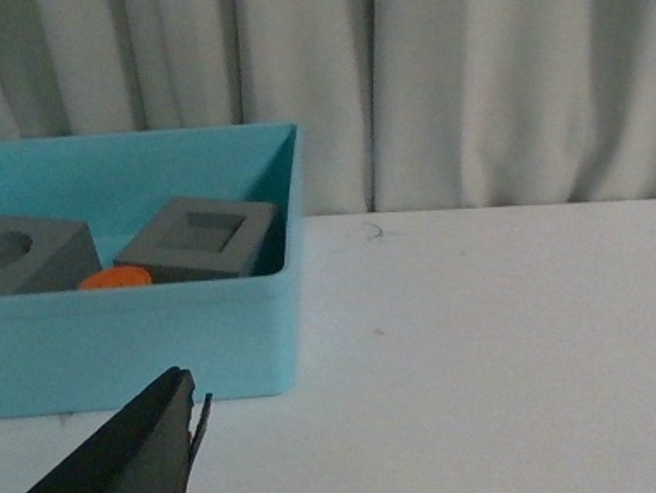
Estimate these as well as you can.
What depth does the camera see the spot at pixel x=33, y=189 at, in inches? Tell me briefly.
Looking through the camera, the spot at pixel x=33, y=189 is about 24.5 in away.
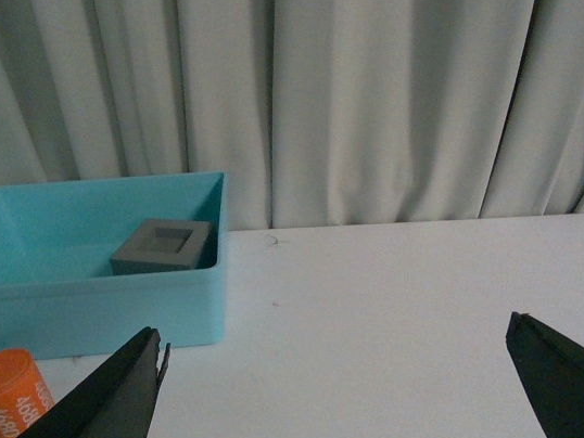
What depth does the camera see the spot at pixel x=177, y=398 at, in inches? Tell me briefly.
Looking through the camera, the spot at pixel x=177, y=398 is about 15.4 in away.
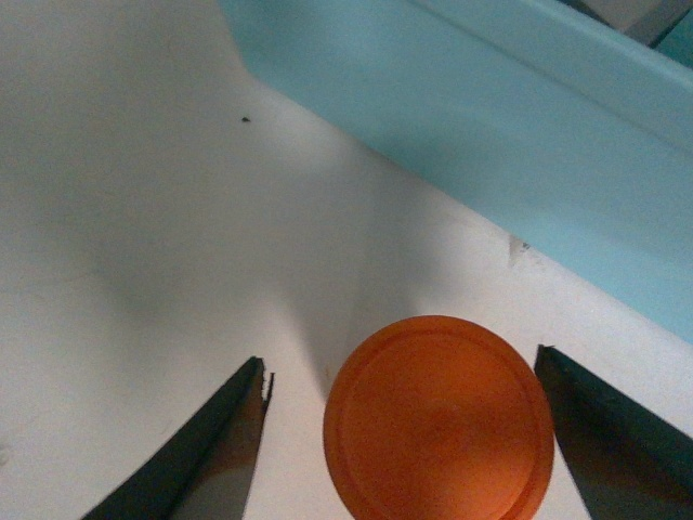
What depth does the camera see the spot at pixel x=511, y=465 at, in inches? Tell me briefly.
Looking through the camera, the spot at pixel x=511, y=465 is about 3.3 in away.
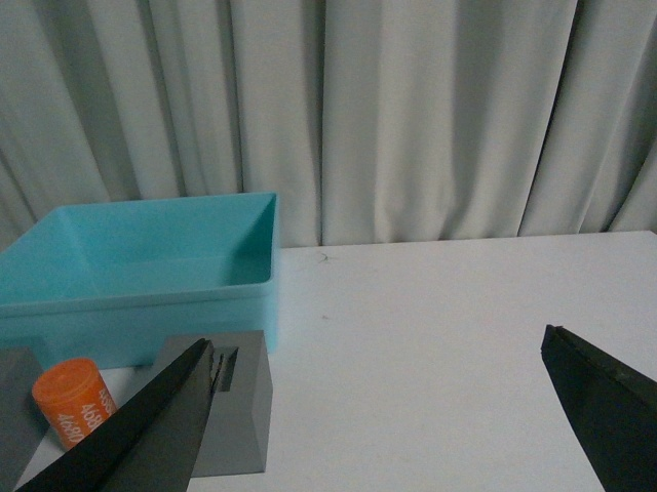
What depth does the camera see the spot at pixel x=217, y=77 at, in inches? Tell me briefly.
Looking through the camera, the spot at pixel x=217, y=77 is about 19.8 in away.
